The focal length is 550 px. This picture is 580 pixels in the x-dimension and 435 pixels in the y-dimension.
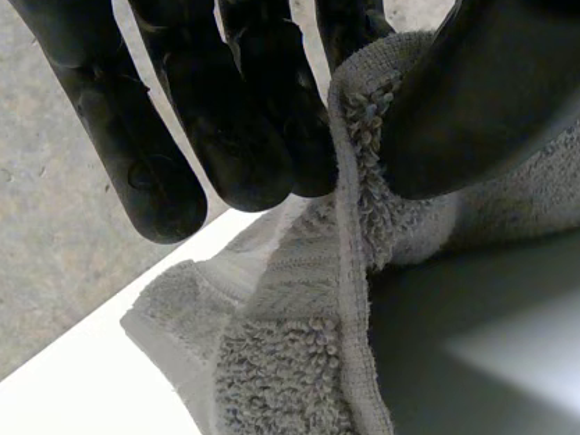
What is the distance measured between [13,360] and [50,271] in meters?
0.10

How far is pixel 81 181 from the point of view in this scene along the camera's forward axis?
23.79 inches

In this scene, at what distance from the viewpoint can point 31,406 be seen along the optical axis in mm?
476

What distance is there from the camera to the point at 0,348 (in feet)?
1.94

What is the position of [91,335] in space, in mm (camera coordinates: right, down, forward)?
(-196, 117, 551)

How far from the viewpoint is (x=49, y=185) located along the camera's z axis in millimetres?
595

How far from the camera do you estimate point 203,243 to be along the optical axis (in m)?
0.61

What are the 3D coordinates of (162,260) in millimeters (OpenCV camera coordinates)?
(-146, 50, 639)

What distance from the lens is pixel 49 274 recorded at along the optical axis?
602 mm

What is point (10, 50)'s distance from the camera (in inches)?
22.52

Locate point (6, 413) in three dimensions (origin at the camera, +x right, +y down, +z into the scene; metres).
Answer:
(-0.252, 0.175, 0.497)

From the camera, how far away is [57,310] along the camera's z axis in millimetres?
608

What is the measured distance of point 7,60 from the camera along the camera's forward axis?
57.2 centimetres
